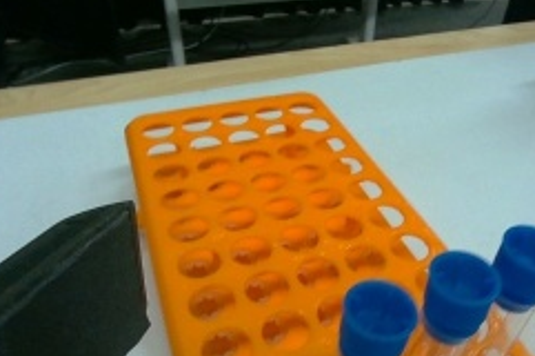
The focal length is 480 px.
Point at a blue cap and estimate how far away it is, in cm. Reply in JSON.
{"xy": [380, 310], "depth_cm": 10.8}
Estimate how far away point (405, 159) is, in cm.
36.1
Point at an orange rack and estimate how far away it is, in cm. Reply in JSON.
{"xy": [278, 219], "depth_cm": 22.9}
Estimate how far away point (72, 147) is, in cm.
34.4
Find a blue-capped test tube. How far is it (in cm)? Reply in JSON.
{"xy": [462, 288], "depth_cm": 11.2}
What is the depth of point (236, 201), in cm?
23.7
